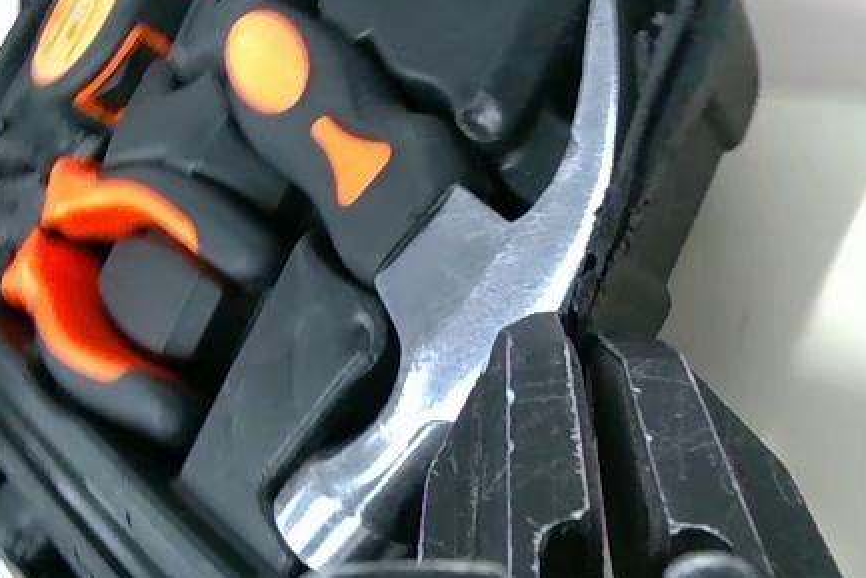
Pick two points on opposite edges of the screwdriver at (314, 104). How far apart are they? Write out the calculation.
Physical span ~ 2.7 cm
Edge pixels: (263, 154), (364, 57)
Span in pixels = sqrt((364 - 263)**2 + (154 - 57)**2) = 140 px
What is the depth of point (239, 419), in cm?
14.9
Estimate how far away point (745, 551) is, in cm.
6.0
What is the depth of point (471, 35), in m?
0.133
